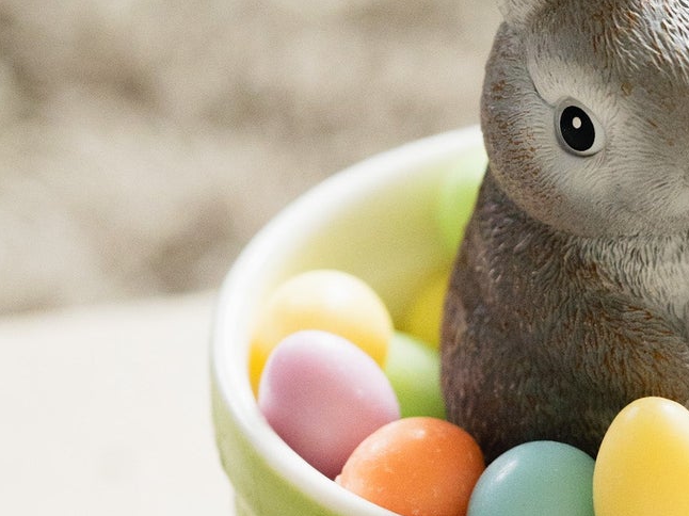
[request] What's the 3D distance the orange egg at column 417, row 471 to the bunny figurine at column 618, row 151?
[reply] 0.042 m.
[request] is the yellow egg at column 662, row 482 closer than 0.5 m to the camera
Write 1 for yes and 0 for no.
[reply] 1
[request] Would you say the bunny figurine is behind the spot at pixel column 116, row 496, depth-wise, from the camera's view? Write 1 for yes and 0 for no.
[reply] 0
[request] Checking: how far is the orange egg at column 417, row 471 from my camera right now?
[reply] 0.318 m.
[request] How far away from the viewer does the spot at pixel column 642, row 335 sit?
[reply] 0.320 m.
